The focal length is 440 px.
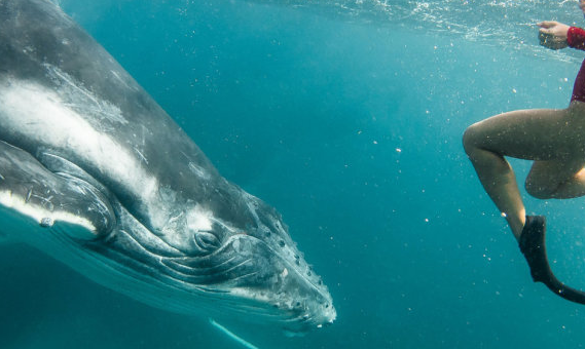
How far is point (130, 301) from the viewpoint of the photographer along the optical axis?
12.7 m

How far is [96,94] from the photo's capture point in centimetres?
419

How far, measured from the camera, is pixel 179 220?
437 centimetres

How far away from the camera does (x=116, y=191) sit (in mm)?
4004

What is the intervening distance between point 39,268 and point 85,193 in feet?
35.8

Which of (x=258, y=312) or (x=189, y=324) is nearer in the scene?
(x=258, y=312)

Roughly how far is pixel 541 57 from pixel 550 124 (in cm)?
4016

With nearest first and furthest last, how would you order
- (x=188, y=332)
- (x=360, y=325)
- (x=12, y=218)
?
1. (x=12, y=218)
2. (x=188, y=332)
3. (x=360, y=325)

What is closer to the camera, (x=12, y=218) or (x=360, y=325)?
(x=12, y=218)

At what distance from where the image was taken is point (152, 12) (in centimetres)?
7056

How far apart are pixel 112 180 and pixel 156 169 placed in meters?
0.47

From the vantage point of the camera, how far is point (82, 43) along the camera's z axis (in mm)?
4581

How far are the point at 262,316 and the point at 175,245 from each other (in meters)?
1.86

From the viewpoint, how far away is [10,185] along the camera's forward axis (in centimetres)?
256

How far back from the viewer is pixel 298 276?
5.56 m

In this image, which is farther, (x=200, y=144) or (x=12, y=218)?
(x=200, y=144)

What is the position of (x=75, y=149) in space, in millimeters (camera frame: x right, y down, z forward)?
(-1982, -228, 3791)

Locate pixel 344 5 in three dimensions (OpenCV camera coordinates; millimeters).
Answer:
(3499, -11708, 29802)

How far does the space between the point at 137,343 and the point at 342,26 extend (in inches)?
1651

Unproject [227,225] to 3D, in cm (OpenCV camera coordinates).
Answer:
(-73, 55, 478)

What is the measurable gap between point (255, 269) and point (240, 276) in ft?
0.66

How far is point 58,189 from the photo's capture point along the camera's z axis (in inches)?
117

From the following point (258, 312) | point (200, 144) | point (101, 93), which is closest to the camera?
point (101, 93)
